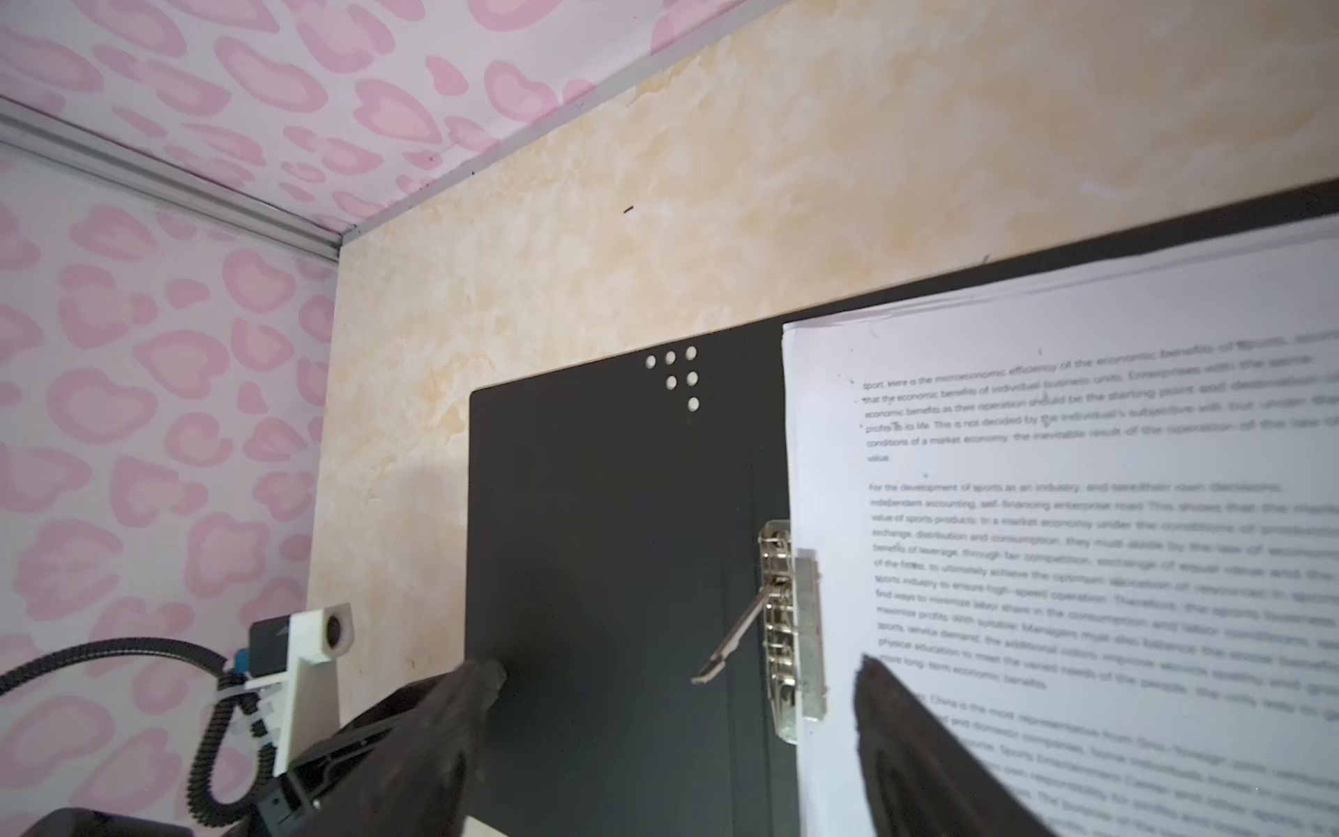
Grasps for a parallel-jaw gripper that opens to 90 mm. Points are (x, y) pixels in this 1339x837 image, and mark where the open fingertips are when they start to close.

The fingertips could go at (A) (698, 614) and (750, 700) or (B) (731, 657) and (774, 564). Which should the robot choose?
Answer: A

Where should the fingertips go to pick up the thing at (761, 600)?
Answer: [[719, 606], [761, 653]]

